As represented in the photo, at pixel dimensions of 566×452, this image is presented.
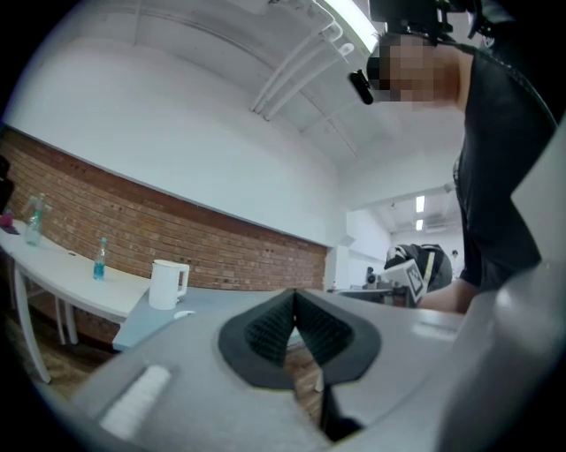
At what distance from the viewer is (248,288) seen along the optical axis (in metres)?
1.187

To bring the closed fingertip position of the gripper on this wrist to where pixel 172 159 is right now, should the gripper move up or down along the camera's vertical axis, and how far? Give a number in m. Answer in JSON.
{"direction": "up", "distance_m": 0.542}

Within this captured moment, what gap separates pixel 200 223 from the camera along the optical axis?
39.39 inches

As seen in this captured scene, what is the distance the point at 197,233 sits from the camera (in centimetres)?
97.7

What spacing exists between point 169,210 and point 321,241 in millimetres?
1723

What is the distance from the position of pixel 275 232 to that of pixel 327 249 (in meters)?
1.035

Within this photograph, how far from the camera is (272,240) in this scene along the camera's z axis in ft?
4.760

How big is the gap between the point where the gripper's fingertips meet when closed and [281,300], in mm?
25

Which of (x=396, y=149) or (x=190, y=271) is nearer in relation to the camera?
(x=190, y=271)

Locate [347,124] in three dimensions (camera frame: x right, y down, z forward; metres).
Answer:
(0.936, -1.509, 1.651)

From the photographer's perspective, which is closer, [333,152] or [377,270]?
[333,152]

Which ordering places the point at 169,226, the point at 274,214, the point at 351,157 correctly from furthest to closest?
1. the point at 351,157
2. the point at 274,214
3. the point at 169,226

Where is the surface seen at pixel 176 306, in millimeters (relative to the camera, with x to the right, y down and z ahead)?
(-545, 418, 490)

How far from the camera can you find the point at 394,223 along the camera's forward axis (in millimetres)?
4443

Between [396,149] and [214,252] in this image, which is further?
[396,149]

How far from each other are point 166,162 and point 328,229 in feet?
6.575

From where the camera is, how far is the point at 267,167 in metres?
1.350

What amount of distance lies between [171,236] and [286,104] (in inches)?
78.69

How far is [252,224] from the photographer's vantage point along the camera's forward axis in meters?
1.316

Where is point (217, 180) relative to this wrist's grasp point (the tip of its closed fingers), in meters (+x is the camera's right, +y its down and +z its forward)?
(-0.566, -0.411, 0.896)

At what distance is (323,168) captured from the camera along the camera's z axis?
6.819 ft

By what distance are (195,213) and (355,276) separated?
10.680 ft

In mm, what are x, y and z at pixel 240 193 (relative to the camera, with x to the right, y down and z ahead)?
(-395, -265, 1132)

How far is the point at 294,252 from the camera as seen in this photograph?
5.346 ft

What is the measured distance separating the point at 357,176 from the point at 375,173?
302mm

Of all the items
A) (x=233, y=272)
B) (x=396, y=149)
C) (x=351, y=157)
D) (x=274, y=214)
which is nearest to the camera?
(x=233, y=272)

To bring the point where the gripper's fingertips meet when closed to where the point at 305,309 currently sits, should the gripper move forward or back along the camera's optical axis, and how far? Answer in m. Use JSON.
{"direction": "back", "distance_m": 0.019}
